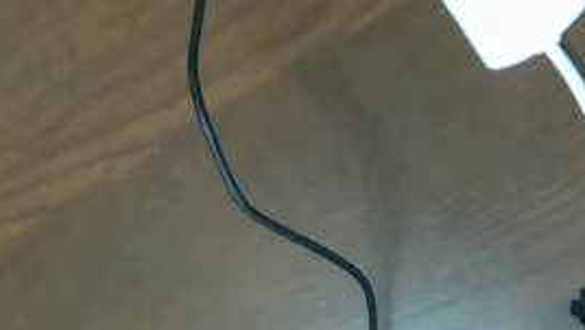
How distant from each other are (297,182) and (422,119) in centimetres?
8.4

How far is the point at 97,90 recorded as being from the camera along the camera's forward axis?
478mm

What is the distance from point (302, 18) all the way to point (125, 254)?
0.197 meters

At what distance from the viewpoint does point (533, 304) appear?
0.412 metres

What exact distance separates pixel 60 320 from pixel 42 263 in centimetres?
4.1

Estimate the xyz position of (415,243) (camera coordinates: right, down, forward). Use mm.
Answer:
(69, 44, 427)

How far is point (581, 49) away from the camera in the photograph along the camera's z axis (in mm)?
395

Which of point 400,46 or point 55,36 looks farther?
point 55,36

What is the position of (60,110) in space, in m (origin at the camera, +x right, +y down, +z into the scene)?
(-0.165, -0.038, 0.488)

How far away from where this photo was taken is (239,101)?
1.478ft

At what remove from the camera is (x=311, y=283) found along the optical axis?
0.446 meters

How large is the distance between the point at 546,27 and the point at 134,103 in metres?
0.258

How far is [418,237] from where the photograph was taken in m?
0.426

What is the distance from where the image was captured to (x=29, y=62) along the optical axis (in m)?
0.492

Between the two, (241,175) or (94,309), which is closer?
(241,175)

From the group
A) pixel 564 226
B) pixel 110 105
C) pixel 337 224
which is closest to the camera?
pixel 564 226

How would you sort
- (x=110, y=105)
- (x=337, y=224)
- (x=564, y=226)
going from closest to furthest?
1. (x=564, y=226)
2. (x=337, y=224)
3. (x=110, y=105)

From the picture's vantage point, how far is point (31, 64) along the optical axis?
19.36 inches

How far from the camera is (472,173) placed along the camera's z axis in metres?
0.415

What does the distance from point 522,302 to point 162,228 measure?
0.723 feet

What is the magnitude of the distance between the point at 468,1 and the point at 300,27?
103mm

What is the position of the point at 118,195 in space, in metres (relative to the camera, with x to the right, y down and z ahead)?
(-0.119, 0.021, 0.479)

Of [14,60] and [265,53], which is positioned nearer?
[265,53]
